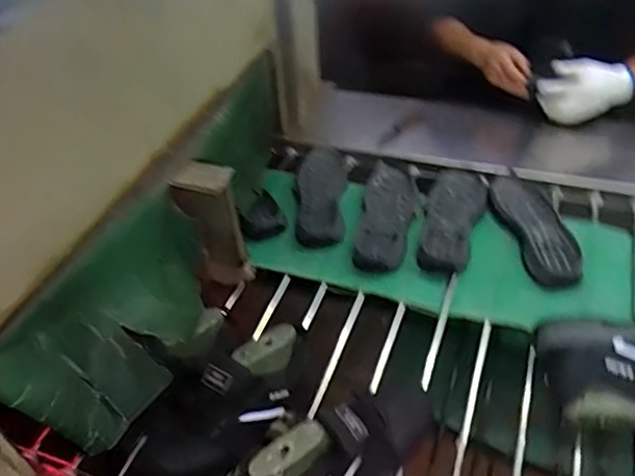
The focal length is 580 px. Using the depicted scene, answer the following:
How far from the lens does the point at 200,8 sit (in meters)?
0.97

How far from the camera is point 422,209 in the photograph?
1109 millimetres

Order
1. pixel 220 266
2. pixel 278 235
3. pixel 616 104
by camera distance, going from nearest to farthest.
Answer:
pixel 220 266, pixel 278 235, pixel 616 104

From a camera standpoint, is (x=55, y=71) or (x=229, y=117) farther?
(x=229, y=117)

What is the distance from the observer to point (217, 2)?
99.7cm

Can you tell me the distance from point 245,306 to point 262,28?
0.55m

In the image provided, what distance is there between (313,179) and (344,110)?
0.17 m

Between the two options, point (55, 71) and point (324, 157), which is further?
point (324, 157)

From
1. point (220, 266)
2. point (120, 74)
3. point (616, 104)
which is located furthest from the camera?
point (616, 104)

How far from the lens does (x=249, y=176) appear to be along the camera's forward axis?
3.670 ft

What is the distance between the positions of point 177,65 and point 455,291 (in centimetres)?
60.0

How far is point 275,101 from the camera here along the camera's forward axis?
1.22 metres

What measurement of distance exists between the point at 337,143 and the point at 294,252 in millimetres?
315

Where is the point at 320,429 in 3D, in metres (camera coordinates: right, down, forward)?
(0.003, 0.225, 0.680)

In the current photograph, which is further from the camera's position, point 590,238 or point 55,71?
point 590,238

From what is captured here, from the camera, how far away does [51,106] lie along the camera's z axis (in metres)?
0.72

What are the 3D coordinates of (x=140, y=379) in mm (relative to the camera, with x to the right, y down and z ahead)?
(-239, 192, 769)

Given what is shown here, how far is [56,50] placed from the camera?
2.347 feet

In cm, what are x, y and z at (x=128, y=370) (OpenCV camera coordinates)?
(-25.4, 17.8, 76.3)

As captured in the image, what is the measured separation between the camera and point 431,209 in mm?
1105

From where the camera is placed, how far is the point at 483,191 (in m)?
1.14

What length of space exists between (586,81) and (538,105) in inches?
3.87

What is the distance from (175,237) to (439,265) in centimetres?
45.5
